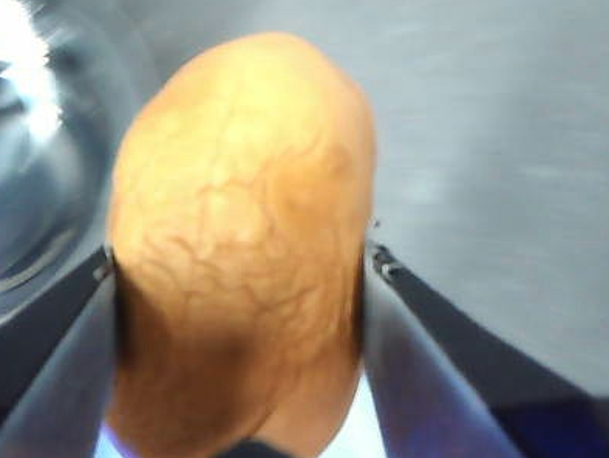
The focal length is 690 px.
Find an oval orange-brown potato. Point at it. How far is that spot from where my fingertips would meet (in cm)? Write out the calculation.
Where the fingertips would meet: at (240, 262), depth ~ 13.4 cm
Oval orange-brown potato: at (244, 177), depth ~ 11.1 cm
Ahead = object depth - fingertip depth = 11.1 - 13.4 = -2.3 cm
Right of the fingertips ~ 0.1 cm
Down from the fingertips ~ -1.8 cm
Total distance = sqrt(ahead**2 + right**2 + down**2) = sqrt((-2.3)**2 + 0.1**2 + (-1.8)**2) = 2.9 cm
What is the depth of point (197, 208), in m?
0.110
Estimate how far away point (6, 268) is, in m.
0.443
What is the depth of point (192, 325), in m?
0.109
